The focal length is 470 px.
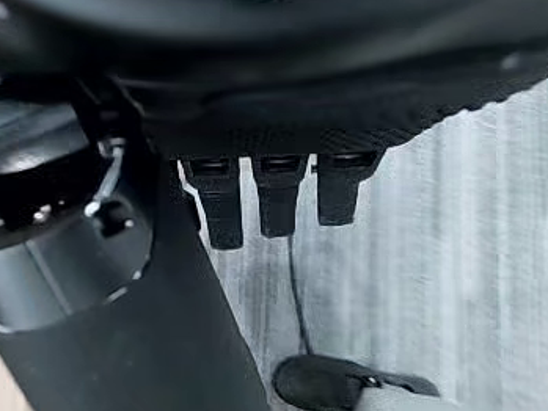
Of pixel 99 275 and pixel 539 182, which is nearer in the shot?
pixel 99 275

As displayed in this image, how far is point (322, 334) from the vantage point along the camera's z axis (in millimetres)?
582

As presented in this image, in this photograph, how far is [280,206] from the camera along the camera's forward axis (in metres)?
0.14

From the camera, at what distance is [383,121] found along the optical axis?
71 mm

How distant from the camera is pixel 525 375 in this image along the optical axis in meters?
0.55

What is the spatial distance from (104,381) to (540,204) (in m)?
0.63

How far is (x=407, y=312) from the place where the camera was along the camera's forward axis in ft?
1.90

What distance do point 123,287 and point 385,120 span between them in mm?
43

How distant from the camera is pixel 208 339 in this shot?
0.07 m

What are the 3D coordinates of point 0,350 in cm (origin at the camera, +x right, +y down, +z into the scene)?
(-4.0, 2.1, 6.4)

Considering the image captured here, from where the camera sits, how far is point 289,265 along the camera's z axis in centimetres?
61.0

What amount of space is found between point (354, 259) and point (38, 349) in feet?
1.83

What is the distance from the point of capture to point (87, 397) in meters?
0.07

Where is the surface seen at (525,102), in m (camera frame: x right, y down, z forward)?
(0.294, -0.117, 0.630)

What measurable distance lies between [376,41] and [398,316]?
56.2 centimetres

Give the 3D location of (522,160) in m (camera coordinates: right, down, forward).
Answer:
(0.288, -0.048, 0.613)

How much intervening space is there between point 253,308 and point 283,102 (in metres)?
0.56

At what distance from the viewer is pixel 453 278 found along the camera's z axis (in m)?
0.59

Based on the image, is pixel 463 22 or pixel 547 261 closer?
pixel 463 22

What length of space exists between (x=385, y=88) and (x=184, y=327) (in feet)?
0.14
